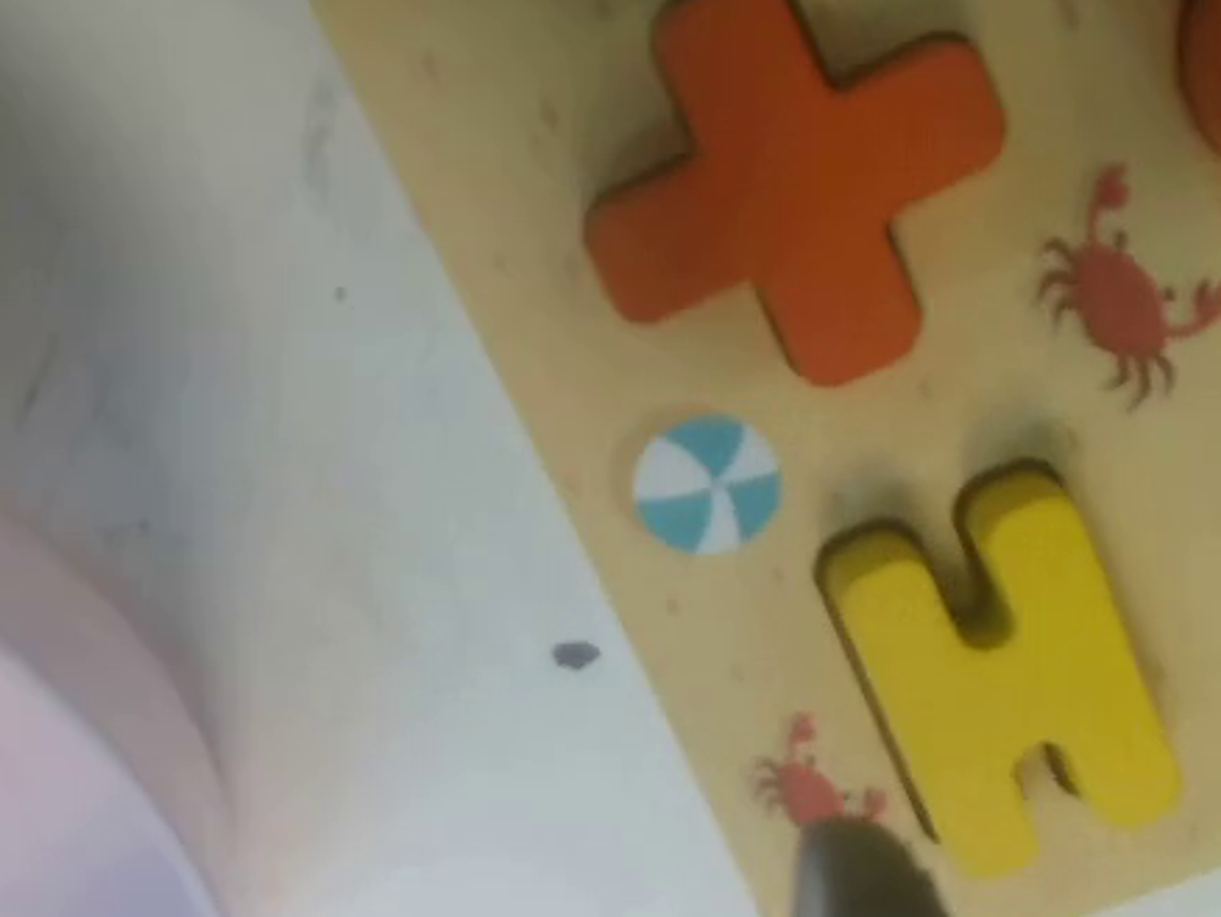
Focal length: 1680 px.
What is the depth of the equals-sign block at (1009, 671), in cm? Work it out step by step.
Actual span ≈ 2.4 cm
Endpoints: (881, 726), (1123, 624)
Apparent span = √((1123 - 881)² + (726 - 624)²) = 263 px
Depth = focal length × actual span / apparent span = 1680 × 2.4 / 263 = 15.3 cm
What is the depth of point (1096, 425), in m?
0.156
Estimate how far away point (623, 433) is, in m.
0.160
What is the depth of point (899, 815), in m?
0.172
